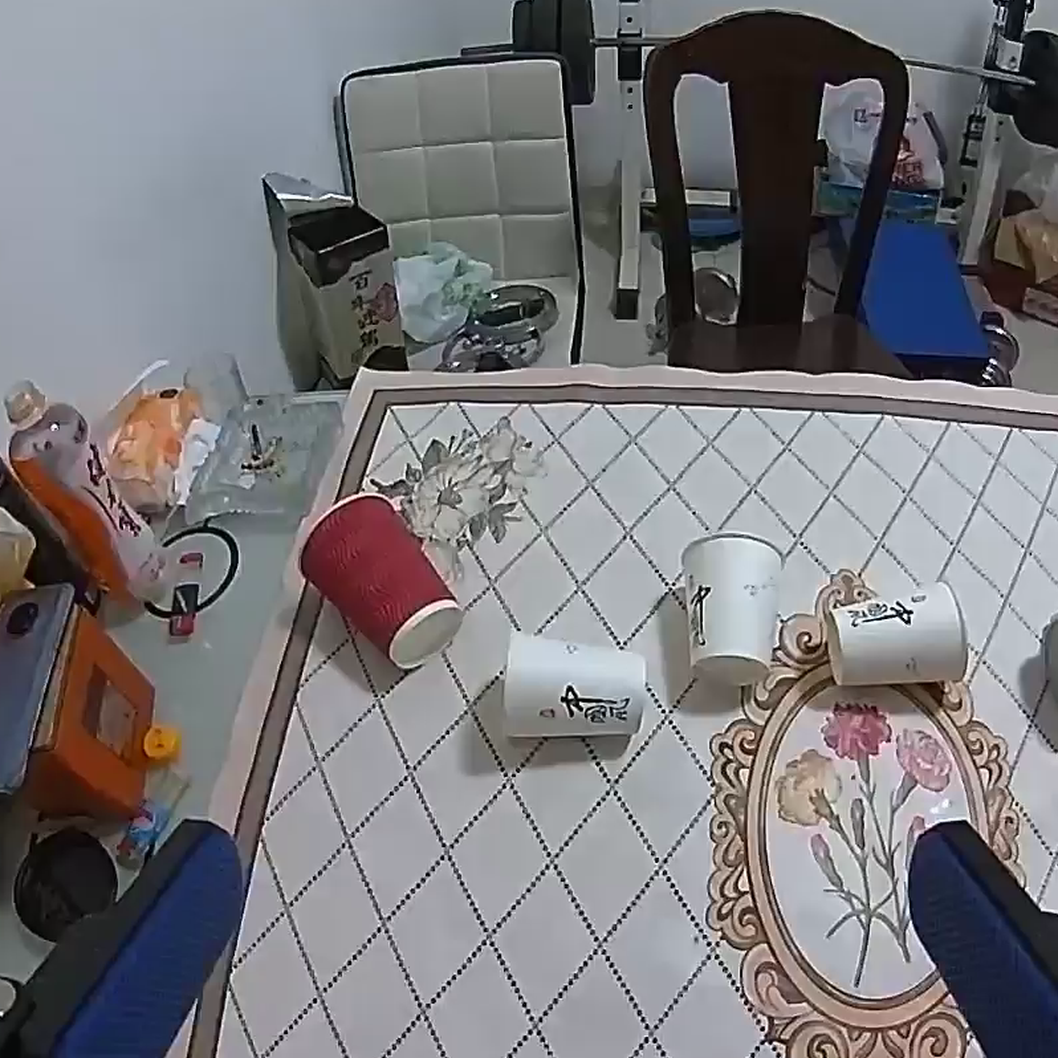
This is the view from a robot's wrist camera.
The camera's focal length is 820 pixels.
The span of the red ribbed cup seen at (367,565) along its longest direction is 13 cm.
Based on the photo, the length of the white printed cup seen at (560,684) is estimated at 9 cm.
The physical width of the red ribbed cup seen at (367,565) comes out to 8 cm.
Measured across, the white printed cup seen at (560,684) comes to 6 cm.
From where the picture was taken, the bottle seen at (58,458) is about 52 cm away.
